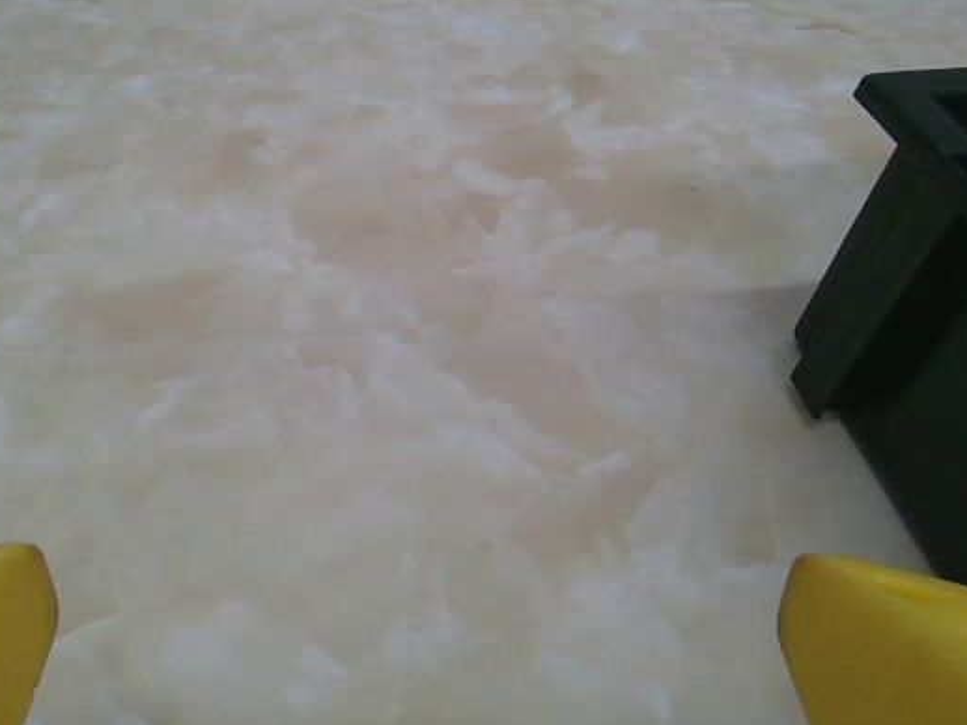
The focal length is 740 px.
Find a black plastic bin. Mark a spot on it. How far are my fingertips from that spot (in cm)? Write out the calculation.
Where the fingertips would meet: pixel (415, 588), depth ≈ 9.4 cm
Black plastic bin: pixel (910, 324), depth ≈ 16.0 cm
Forward = object depth - fingertip depth = 16.0 - 9.4 = 6.6 cm
Right of the fingertips ≈ 10.9 cm
Down from the fingertips ≈ -3.3 cm
Distance = √(forward² + right² + down²) = √(6.6² + 10.9² + (-3.3)²) = 13.2 cm
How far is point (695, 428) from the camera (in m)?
0.193
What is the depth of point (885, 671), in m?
0.074
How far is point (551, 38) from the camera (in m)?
0.337
